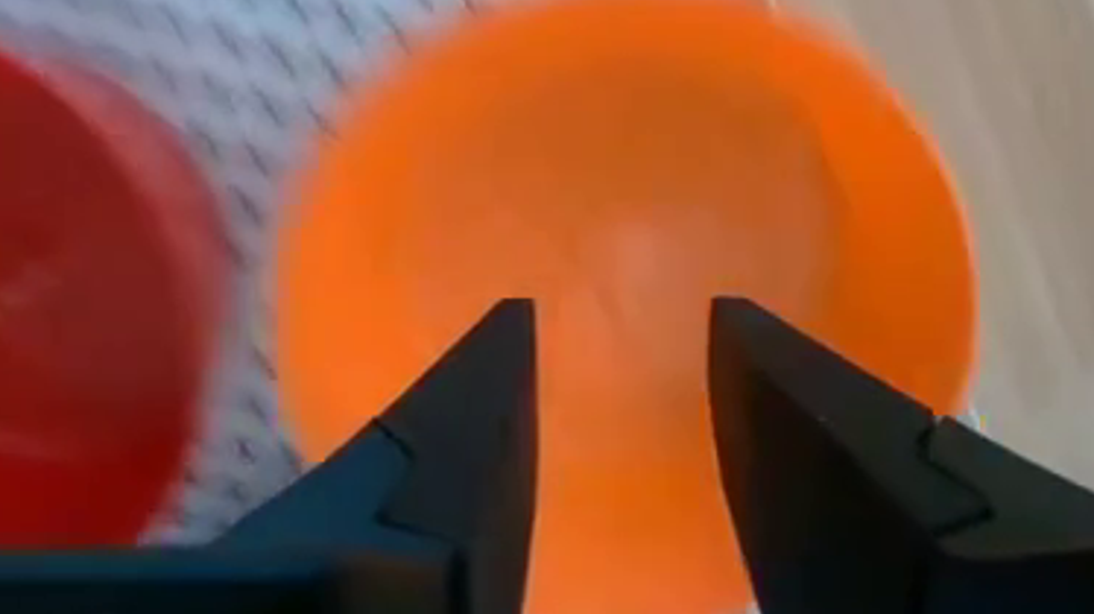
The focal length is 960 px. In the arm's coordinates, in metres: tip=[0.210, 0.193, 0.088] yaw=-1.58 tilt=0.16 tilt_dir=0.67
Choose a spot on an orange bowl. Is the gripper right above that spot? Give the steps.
Orange bowl: at (621, 264)
Going straight down, the gripper lands at: (652, 181)
Gap right in the picture ≈ -0.006 m
Gap up in the picture ≈ -0.018 m
Picture right, in the arm's axes = (cos(yaw), sin(yaw)) = (cos(-1.58), sin(-1.58)) = (-0.009, -1.000)
Picture up, in the arm's axes = (-sin(yaw), cos(yaw)) = (1.000, -0.009)
Move = gap right × picture right + gap up × picture up = -0.006 × (-0.009, -1.000) + (-0.018) × (1.000, -0.009) = (-0.018, 0.006) m
Goal = tip + move = (0.210, 0.193) + (-0.018, 0.006) = (0.192, 0.199) m
Distance to move = √((-0.018)² + 0.006²) = 0.019 m
Lined up (within 0.02 m)? 0.019 < 0.02, so yes
